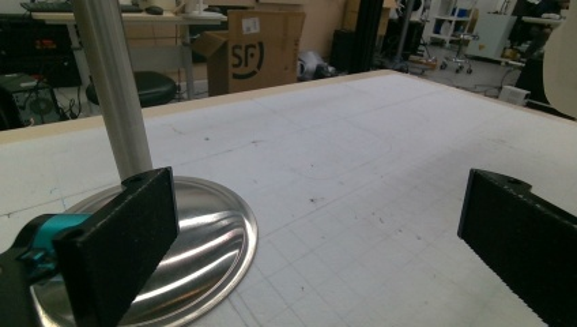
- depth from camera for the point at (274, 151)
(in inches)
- Looks like 13.6 inches.
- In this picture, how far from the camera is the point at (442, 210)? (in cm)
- About 27.1 centimetres.
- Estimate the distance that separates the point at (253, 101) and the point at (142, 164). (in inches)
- Straight line: 13.4 inches.
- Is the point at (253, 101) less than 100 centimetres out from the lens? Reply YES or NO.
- YES
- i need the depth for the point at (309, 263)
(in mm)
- Around 204 millimetres.
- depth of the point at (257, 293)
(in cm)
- 18.1 centimetres.
